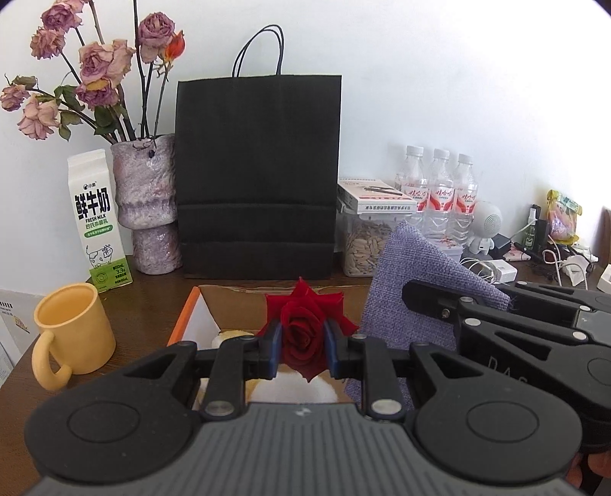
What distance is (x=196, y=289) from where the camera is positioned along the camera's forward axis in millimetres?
302

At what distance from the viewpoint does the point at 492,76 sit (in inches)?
17.38

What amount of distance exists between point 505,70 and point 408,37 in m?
0.262

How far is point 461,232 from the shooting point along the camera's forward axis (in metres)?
0.539

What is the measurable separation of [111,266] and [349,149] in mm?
474

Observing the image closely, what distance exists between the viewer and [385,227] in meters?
0.454

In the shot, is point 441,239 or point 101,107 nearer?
point 101,107

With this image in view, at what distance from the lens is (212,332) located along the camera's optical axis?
310 mm

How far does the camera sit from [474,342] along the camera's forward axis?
0.317ft

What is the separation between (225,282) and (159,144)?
251 mm

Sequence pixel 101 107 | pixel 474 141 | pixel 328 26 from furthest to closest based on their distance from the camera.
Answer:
pixel 474 141 → pixel 328 26 → pixel 101 107

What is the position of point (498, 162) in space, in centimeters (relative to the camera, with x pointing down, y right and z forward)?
(-21.6, 45.2, 52.5)

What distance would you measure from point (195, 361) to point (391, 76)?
56.0 centimetres

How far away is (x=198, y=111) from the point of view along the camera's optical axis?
0.368 metres

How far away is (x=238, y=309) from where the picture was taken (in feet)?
1.062

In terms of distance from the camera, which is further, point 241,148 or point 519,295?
point 241,148

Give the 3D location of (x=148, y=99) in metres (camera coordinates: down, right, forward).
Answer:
(-0.292, -0.291, 0.418)
